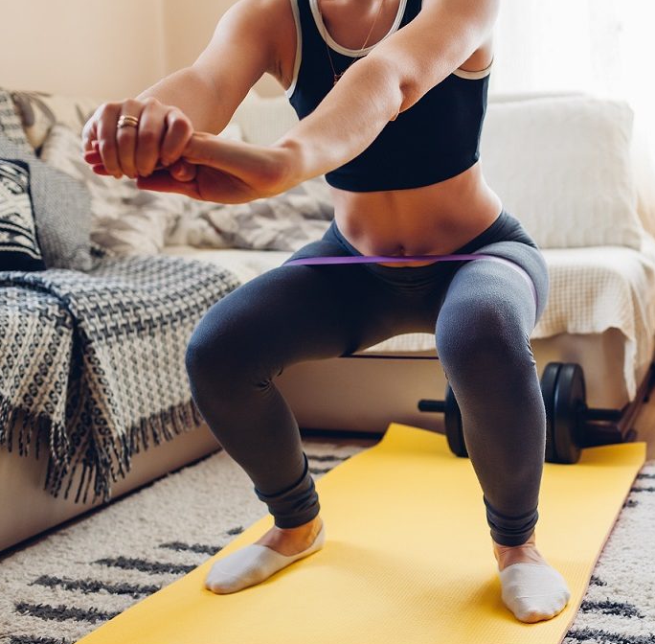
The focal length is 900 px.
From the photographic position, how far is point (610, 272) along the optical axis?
2.10m

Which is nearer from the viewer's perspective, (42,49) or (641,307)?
(641,307)

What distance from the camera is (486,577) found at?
143 centimetres

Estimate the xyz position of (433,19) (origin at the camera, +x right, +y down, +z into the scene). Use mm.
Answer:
(128, -365, 1090)

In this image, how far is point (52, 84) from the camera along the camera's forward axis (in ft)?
10.1

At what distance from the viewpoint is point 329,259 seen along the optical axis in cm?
137

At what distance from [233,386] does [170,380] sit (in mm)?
682

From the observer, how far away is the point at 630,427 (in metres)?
2.40

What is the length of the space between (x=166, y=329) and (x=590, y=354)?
101 centimetres

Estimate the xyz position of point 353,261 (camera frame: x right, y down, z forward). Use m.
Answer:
(0.04, -0.09, 1.31)

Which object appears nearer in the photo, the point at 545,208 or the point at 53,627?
the point at 53,627

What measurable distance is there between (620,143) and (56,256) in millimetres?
1605

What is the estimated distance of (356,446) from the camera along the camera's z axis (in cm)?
238

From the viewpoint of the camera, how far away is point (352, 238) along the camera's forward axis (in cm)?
153

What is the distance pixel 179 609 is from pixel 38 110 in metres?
1.74

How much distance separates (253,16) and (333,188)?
318 mm

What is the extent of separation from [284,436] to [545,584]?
0.45m

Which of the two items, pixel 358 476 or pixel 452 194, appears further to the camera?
pixel 358 476

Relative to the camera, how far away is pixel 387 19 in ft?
4.47

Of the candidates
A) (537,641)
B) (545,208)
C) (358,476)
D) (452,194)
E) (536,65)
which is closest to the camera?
(537,641)

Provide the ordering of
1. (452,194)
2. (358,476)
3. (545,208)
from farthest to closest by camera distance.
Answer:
(545,208), (358,476), (452,194)

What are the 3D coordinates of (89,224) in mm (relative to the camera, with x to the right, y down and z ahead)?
(-616, -252, 2339)

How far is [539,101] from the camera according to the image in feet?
8.91
